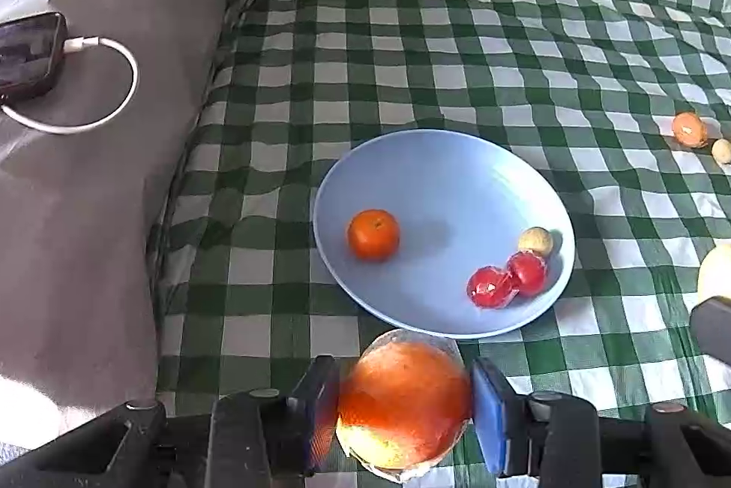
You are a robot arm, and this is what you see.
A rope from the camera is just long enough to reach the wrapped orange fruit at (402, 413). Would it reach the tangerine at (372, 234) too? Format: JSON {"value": "no"}
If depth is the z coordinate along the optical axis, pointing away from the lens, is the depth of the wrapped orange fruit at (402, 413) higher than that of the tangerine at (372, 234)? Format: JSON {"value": "no"}
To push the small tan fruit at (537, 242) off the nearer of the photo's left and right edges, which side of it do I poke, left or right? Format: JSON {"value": "left"}
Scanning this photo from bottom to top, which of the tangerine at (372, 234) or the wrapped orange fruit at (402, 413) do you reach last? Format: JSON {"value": "the tangerine"}
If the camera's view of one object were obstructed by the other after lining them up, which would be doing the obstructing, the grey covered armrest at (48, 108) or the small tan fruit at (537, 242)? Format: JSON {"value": "the grey covered armrest"}
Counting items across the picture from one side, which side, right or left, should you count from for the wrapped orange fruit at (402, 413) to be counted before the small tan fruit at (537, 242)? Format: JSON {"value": "left"}
